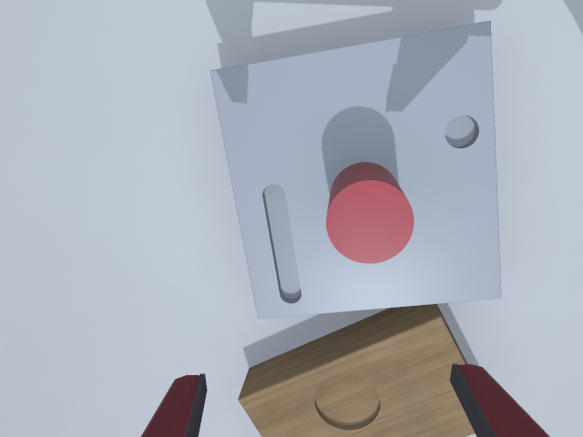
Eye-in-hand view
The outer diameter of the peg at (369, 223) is 3.4 centimeters.
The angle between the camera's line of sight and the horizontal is 73°.
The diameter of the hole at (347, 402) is 3.6 centimeters.
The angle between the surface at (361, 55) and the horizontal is 0°.
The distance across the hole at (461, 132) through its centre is 1.5 centimeters.
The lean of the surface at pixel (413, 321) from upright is 0°.
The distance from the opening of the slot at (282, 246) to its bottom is 0.6 centimeters.
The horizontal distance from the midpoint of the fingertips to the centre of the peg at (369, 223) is 2.3 centimeters.
